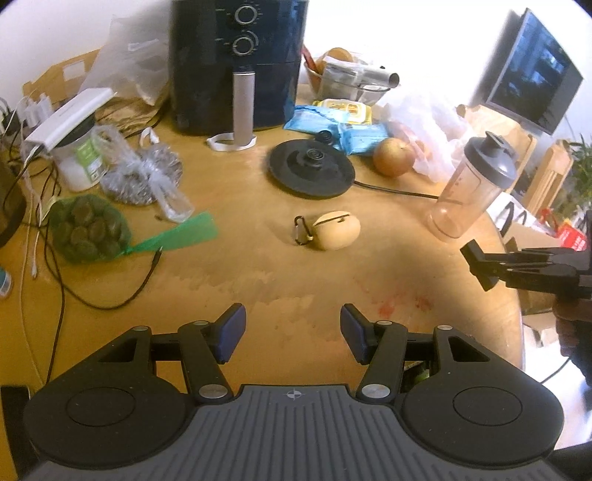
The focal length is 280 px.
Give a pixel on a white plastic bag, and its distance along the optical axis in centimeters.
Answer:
(429,130), 40.2 centimeters

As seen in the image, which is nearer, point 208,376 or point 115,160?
point 208,376

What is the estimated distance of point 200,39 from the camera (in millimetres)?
300

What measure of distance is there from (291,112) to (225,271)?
34.4 centimetres

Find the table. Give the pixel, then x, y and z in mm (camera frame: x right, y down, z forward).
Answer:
[281,266], at (-13, 29, 321)

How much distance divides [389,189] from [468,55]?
84.0 cm

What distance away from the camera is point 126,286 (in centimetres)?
27.3

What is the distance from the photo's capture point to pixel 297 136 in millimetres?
487

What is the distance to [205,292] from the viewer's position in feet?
0.943

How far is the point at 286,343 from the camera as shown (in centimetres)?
26.9

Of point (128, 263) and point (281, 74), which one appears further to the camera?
point (281, 74)

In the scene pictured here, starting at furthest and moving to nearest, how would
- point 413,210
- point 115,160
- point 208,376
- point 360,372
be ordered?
point 413,210 → point 115,160 → point 360,372 → point 208,376

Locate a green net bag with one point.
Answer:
(89, 229)

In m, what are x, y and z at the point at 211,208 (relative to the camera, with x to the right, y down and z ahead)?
(-0.111, -0.047, 0.358)

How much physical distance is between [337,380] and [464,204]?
288 mm

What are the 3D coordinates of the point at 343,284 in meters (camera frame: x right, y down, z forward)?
(0.060, 0.050, 0.318)

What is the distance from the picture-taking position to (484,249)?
39.3 cm

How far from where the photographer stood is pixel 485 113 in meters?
0.484

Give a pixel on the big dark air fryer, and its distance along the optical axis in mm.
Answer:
[239,63], 345 mm

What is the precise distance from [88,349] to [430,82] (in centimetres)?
69.5

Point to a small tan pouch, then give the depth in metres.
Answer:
[337, 230], 0.319 metres

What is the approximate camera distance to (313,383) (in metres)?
0.247

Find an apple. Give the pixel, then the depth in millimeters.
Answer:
(393,156), 415 millimeters
